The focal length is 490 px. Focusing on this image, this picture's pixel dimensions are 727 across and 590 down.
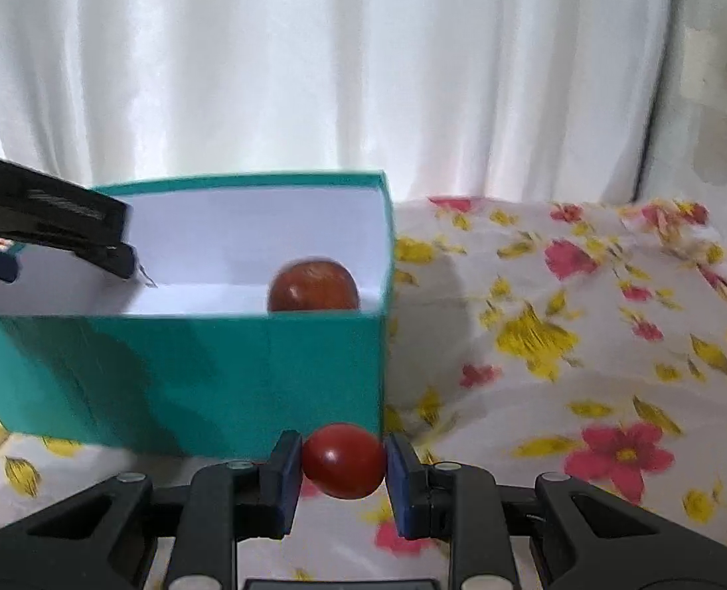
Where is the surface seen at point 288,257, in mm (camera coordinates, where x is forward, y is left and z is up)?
(434, 66, 33)

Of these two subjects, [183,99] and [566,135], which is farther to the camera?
[566,135]

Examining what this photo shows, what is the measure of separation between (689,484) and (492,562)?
0.933ft

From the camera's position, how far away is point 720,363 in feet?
1.150

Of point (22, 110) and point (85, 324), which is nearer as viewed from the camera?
point (85, 324)

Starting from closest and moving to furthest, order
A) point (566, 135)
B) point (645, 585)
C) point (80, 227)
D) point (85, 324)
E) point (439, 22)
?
point (645, 585)
point (80, 227)
point (85, 324)
point (439, 22)
point (566, 135)

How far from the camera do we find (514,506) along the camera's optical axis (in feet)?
0.275

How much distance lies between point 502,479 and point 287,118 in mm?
434

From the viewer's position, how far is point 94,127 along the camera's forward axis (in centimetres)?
48.1

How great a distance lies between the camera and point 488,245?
51.4 cm

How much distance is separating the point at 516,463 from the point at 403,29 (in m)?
0.441

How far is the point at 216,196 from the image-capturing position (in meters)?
0.405

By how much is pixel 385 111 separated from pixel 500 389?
34.8 cm

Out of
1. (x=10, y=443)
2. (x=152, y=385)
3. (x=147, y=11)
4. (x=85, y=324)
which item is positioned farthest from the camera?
(x=147, y=11)

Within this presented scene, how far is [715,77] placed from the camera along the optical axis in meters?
0.362

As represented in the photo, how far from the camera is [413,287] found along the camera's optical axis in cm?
44.7

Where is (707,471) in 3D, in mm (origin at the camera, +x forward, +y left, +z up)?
(259, -234, -114)

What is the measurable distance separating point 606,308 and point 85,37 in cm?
59.1

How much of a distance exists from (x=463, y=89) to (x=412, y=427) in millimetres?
393

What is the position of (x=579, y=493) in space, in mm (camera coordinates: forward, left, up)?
(79, -40, -35)

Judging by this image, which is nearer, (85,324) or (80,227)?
(80,227)

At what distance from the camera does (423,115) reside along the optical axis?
0.540 m

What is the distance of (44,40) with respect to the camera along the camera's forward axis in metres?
0.412
